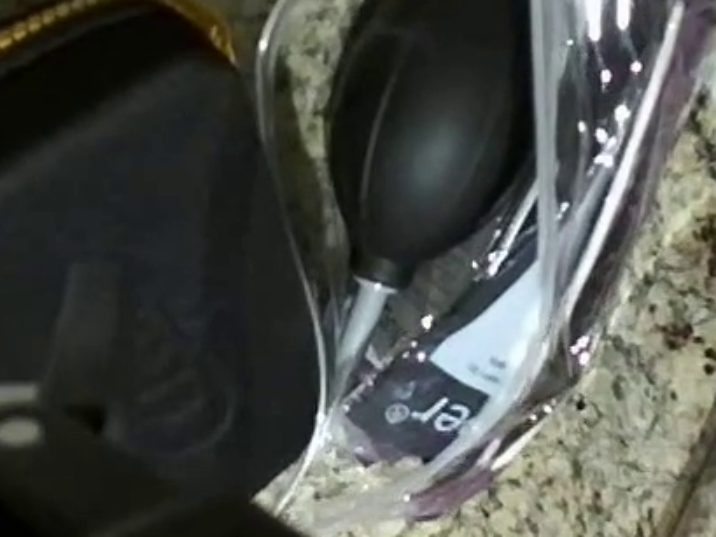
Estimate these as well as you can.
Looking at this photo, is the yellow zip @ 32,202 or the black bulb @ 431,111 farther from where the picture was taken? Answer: Looks like the black bulb.
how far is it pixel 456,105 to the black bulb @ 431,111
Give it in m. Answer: 0.006 meters or so.
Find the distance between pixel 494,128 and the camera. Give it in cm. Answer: Roughly 31.2 centimeters.
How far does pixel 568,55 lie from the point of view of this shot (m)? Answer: The depth is 0.295 meters.
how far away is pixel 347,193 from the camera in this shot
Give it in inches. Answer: Somewhere near 13.0 inches.
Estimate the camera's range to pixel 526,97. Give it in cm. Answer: Its depth is about 30.9 centimeters.
